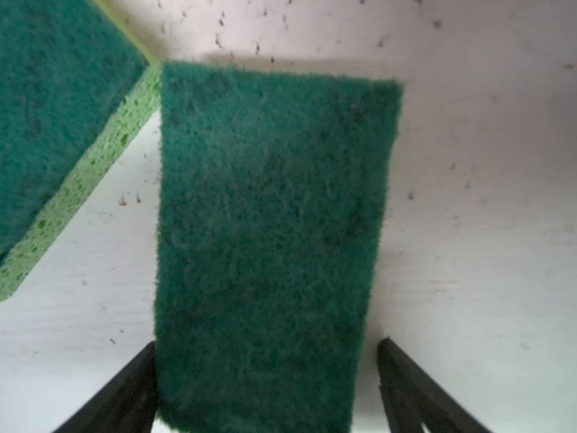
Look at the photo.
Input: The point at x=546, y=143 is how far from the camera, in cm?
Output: That's 9.0 centimeters.
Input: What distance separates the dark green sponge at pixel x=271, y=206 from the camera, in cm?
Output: Looks like 7.3 centimeters.
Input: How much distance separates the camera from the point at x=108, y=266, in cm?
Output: That's 9.5 centimeters.
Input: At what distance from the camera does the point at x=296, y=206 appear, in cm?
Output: Estimated at 7.3 centimeters.
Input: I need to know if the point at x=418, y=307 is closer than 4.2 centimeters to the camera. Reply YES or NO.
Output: NO.
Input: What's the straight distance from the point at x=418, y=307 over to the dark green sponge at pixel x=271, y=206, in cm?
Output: 6.9 centimeters or so.
